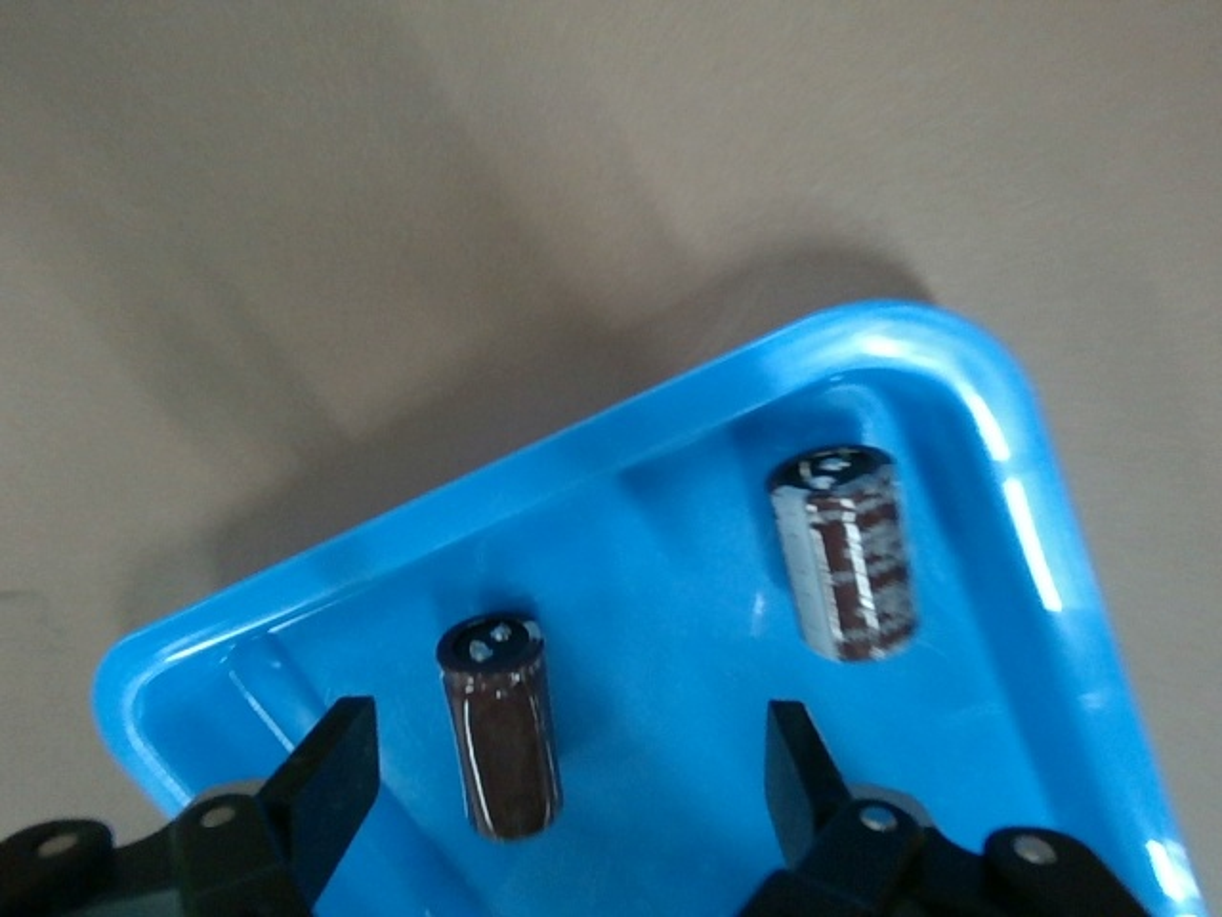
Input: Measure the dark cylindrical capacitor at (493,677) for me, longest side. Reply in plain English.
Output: Somewhere around 64 mm.
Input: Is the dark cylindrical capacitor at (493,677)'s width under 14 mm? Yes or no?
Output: No
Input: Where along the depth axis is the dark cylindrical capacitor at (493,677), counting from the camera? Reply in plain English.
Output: Somewhere near 191 mm.
